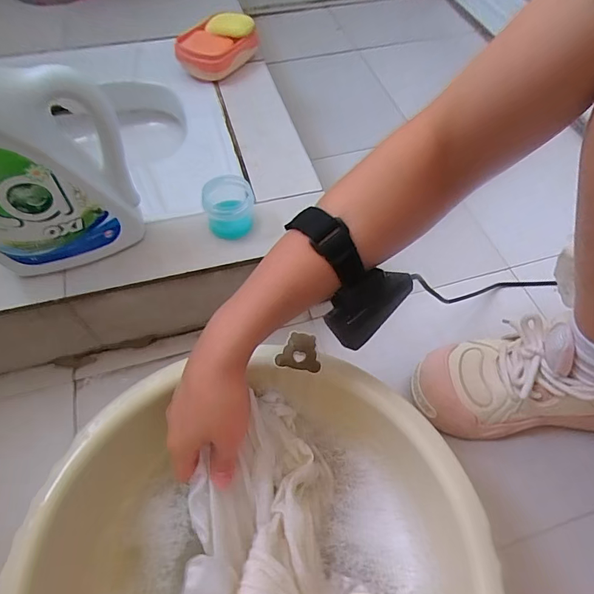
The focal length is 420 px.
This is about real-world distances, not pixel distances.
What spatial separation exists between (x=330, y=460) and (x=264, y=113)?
1.540 feet

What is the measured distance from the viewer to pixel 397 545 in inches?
14.88

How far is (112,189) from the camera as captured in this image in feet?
1.316

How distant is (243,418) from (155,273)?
0.669 feet

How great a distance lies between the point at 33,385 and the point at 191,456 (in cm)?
29.8

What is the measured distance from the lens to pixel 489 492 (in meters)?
0.446

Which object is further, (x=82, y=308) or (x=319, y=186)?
(x=319, y=186)

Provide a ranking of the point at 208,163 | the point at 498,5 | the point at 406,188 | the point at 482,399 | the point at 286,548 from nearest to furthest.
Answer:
the point at 406,188
the point at 286,548
the point at 482,399
the point at 208,163
the point at 498,5

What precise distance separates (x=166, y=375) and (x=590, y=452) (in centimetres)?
46.8

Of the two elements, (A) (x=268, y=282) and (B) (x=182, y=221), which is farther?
(B) (x=182, y=221)

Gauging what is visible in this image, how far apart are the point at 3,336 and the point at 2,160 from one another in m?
0.215

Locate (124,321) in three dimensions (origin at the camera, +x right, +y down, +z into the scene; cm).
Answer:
(-20.2, 2.9, 48.9)

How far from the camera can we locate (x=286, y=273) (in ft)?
0.916

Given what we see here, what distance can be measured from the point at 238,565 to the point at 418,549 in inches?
6.40

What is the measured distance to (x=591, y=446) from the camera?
47.0 cm

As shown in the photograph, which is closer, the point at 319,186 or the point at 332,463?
the point at 332,463

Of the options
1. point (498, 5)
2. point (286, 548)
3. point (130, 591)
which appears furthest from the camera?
point (498, 5)

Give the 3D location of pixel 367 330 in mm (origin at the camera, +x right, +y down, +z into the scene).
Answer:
(53, 25, 313)

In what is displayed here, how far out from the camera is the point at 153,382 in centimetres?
35.9

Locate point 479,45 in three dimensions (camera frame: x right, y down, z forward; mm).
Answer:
(452, -624, 1032)

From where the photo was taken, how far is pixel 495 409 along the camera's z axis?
43.8 cm

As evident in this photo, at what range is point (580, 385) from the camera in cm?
39.7

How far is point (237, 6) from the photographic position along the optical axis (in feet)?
3.125
